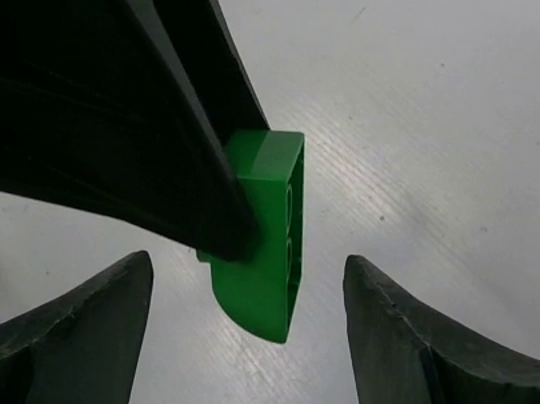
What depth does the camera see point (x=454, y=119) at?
Around 13.9 inches.
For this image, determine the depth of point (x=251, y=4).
That's 17.0 inches.
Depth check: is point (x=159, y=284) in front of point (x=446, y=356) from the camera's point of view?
Nope
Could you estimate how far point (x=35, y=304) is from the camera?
Close to 16.6 inches.
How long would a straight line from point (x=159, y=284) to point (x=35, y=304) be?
Best guess: 4.5 inches.
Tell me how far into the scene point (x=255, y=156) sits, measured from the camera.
4.9 inches.
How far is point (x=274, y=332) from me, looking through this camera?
Estimated at 5.2 inches.
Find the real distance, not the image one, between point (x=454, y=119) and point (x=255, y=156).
10.5 inches or so.
